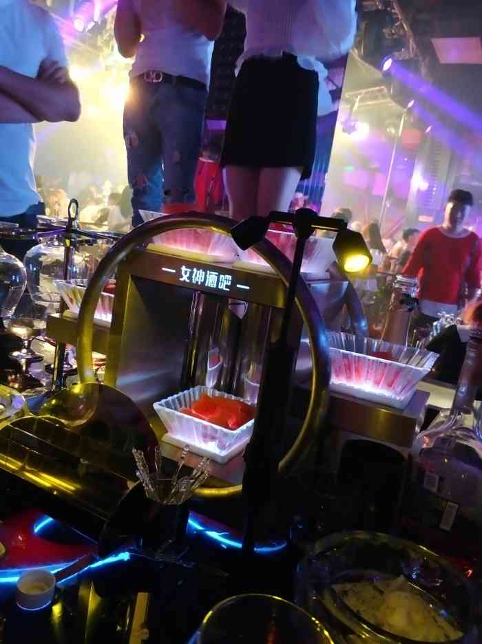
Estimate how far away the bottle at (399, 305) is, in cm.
152.3
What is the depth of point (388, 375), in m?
0.77
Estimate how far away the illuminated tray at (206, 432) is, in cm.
92.5
